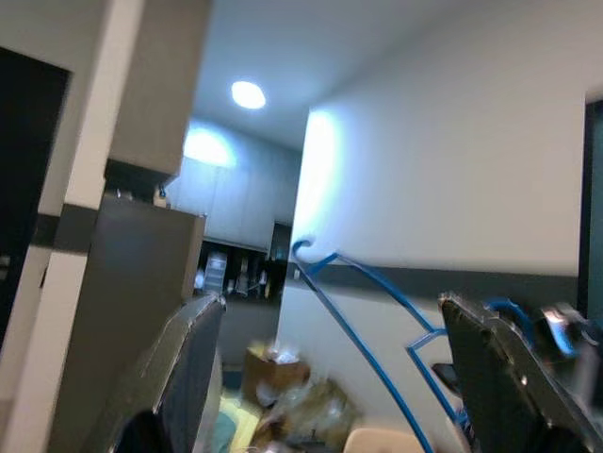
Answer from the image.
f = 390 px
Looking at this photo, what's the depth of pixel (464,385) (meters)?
About 0.096m from the camera.
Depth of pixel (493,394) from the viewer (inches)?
Looks like 3.2in.
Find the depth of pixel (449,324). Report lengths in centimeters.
The camera is 10.6cm from pixel (449,324).
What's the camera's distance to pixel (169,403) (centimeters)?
7.1cm, roughly.
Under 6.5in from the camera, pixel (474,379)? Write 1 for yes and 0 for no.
1
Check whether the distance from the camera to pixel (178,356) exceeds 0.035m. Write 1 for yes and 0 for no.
1
